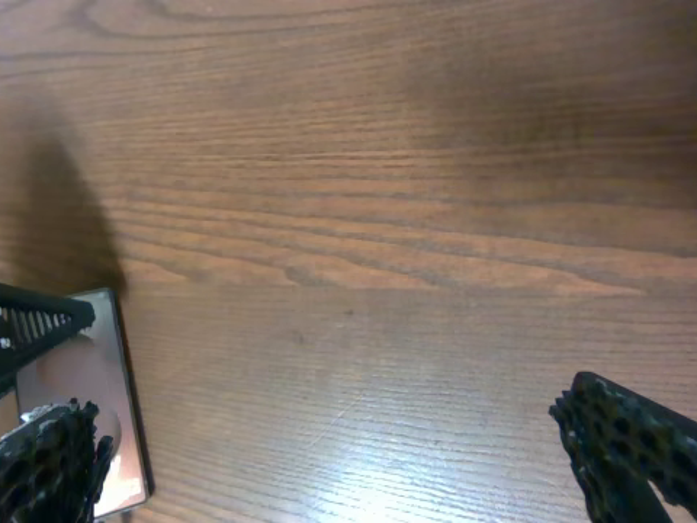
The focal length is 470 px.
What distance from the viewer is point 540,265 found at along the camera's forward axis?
28.1 centimetres

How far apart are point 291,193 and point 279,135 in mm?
46

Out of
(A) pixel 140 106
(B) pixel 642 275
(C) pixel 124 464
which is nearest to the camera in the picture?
(B) pixel 642 275

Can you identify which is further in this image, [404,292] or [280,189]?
[280,189]

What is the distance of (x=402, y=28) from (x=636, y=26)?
13.9 centimetres

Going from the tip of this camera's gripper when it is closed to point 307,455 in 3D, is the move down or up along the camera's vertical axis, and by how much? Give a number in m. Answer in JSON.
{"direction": "down", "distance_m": 0.091}

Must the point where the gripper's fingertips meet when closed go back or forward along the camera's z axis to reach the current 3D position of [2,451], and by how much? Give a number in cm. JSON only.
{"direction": "back", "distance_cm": 2.5}

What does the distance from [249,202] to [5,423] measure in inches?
11.38

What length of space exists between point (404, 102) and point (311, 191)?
86mm

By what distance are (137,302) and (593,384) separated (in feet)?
1.119

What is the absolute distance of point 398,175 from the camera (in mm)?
313

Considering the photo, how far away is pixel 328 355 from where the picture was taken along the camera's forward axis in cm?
30.9

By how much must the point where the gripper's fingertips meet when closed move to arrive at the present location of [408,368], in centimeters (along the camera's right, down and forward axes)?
(4.4, 3.1, 19.8)

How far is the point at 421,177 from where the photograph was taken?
30.9cm

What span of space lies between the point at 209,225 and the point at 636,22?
30.1cm

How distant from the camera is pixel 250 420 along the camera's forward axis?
1.040 ft

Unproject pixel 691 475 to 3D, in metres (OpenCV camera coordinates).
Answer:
(0.046, 0.029, 0.067)

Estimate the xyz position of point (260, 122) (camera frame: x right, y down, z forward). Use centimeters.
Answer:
(-6.6, -10.4, 34.9)

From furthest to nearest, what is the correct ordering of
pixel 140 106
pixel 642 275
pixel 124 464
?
pixel 140 106
pixel 124 464
pixel 642 275

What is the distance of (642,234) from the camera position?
0.882 feet

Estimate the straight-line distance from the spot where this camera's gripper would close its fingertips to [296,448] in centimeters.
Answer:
22.9

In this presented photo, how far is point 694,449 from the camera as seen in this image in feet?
0.223

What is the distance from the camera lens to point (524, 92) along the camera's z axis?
0.298 m

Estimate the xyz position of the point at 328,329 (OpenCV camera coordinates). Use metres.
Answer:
(-0.013, 0.044, 0.311)

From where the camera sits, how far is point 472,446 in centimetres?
27.7

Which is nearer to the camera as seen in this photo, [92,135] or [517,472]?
[517,472]
